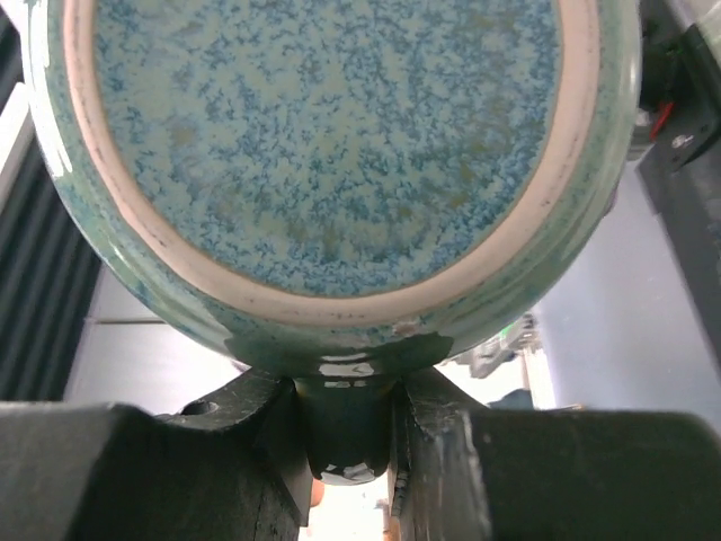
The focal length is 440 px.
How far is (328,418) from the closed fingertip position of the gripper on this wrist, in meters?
0.049

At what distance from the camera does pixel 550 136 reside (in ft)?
0.257

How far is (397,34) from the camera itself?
80 mm

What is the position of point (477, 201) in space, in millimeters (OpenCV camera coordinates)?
(19, -12, 78)

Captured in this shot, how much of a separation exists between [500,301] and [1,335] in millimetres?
3243

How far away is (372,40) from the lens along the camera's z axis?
8.0 cm

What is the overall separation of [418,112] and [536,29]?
2.7 centimetres

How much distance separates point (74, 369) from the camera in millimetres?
2953

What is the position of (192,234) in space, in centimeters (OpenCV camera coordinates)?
(-3.1, -0.6, 7.7)

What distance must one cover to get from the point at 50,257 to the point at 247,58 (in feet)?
11.095

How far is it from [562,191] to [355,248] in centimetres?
3.8

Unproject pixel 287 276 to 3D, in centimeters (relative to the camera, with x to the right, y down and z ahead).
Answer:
(-1.4, 0.1, 7.7)

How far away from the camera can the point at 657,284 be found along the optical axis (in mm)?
462

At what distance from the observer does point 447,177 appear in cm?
7.8

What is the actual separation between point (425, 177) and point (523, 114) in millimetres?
21

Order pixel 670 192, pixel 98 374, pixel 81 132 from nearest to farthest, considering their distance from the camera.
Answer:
pixel 81 132
pixel 670 192
pixel 98 374

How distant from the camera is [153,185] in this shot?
7.7 centimetres

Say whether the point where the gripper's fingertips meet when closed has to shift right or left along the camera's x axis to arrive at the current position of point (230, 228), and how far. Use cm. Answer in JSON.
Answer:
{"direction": "left", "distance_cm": 1.9}

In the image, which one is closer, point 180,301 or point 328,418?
point 180,301

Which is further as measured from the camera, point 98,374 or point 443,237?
point 98,374

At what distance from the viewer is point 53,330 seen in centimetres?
285.5

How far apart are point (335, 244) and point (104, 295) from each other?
372.6 centimetres

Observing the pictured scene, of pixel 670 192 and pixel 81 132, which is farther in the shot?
pixel 670 192

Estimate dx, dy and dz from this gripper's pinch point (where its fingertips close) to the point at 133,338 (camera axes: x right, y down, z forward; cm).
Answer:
(-166.4, 48.0, 296.2)

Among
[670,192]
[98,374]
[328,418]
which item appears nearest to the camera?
[328,418]

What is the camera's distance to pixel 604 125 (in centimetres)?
7.9

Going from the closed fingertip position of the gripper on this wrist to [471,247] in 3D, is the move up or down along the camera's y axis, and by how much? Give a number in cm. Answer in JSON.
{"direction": "up", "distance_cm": 2.2}
